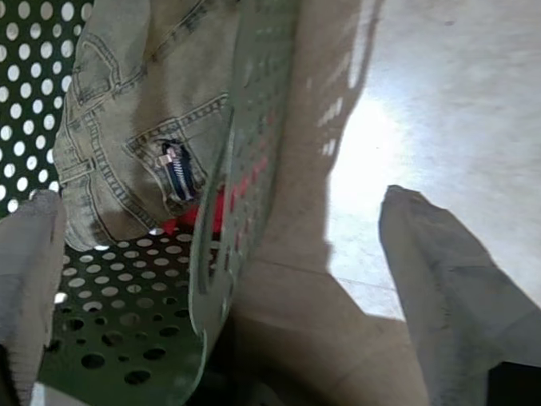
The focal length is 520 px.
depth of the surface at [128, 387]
379 mm

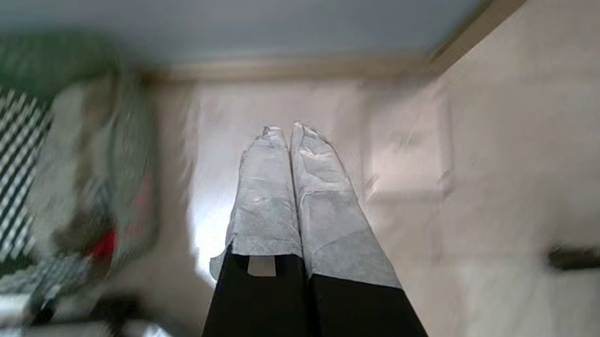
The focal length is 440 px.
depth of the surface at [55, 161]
707 mm

